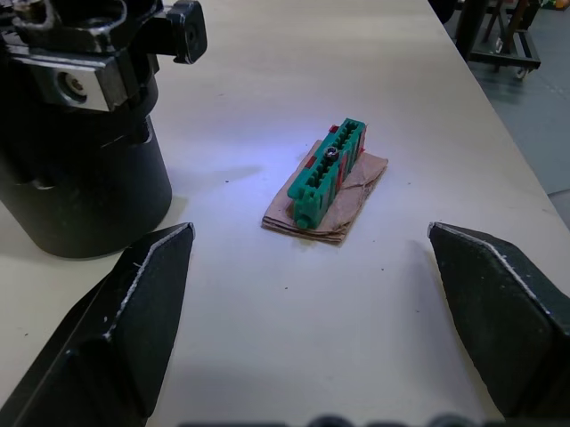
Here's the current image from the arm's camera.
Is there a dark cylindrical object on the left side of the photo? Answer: Yes, a dark cylindrical object stands on the left.
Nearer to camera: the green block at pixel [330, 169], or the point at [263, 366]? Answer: the point at [263, 366]
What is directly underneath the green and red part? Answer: A brown piece of what looks like folded paper or cardboard is under it.
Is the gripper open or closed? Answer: The gripper is open, with its two jaws spread wide apart.
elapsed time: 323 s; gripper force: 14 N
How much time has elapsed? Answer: 323 s
